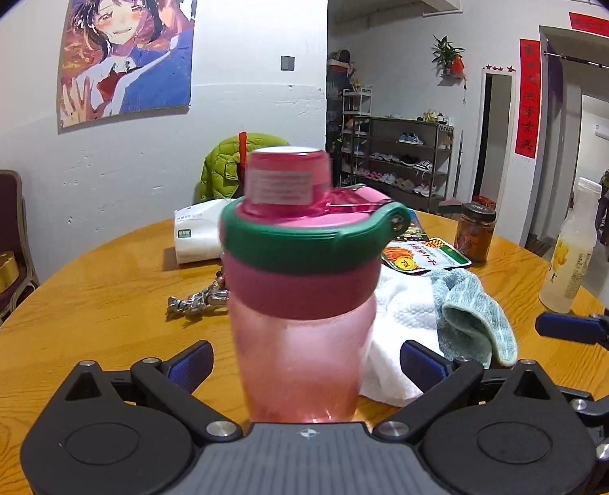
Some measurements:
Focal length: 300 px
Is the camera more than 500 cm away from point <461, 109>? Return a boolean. False
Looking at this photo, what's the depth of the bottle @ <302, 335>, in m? 0.096 m
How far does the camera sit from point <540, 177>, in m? 2.104 m
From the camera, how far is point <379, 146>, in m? 3.140 m
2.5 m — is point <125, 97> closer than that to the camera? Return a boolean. True
